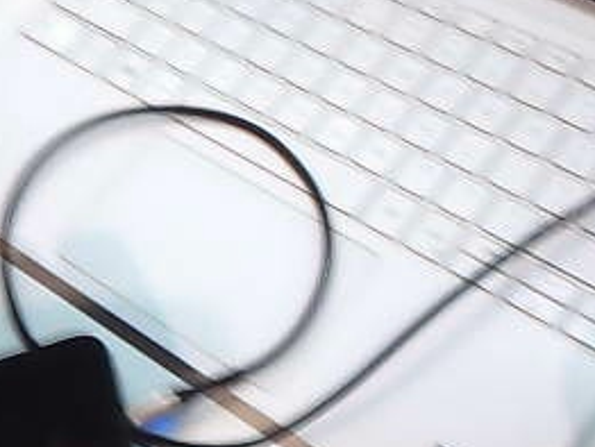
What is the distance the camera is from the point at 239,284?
39.3cm

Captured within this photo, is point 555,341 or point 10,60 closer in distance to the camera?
point 555,341

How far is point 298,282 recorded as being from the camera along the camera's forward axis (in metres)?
0.390

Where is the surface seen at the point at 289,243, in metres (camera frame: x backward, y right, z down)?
(-0.398, -0.003, 0.008)

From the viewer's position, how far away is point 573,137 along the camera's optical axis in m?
0.408

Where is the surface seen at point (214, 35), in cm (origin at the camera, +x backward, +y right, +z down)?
(-45.3, -3.6, -8.0)

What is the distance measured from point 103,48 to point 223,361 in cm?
16.1

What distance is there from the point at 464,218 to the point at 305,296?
0.065 metres

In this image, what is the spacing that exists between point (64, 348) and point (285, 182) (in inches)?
4.26

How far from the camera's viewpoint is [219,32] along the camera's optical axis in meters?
0.453

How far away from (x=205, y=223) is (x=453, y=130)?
102 millimetres

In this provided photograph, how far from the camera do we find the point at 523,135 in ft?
1.348

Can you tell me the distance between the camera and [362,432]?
1.180 feet

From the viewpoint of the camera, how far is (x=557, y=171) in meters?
0.402

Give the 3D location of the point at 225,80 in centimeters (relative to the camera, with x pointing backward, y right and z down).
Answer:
(-44.0, -3.0, -5.9)

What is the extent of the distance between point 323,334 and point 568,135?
0.393ft

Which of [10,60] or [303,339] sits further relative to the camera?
[10,60]

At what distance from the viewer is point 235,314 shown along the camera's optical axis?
0.387m

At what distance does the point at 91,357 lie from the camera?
0.375 meters

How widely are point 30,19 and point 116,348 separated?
6.71 inches
